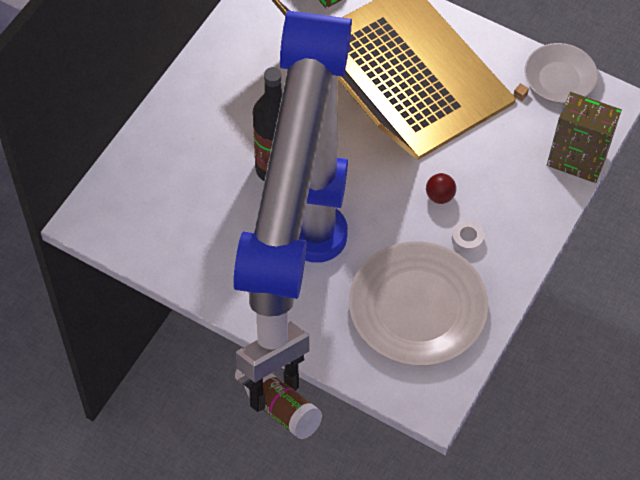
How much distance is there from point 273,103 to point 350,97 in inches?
12.99

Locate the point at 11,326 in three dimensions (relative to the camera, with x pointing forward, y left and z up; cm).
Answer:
(370.4, 75.1, -21.1)

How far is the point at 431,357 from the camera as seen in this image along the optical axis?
269.0 centimetres

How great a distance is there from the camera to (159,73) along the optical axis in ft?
9.797

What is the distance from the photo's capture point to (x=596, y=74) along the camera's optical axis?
9.805 ft

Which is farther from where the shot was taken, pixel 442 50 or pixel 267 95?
pixel 442 50

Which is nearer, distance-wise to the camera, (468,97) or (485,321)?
(485,321)

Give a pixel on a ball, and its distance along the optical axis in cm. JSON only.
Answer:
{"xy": [441, 188], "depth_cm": 282.0}

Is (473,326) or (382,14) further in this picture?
(382,14)

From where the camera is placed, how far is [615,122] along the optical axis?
108.89 inches

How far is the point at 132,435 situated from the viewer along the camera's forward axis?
11.701 ft

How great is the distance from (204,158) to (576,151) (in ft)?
2.307

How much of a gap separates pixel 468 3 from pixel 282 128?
2.115 m

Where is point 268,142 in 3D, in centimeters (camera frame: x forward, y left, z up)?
(276.1, 9.3, 17.7)

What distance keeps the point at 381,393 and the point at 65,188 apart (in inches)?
27.83

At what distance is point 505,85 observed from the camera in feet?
9.852

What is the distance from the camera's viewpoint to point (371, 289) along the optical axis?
2.763 m

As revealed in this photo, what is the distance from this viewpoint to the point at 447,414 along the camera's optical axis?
8.704ft
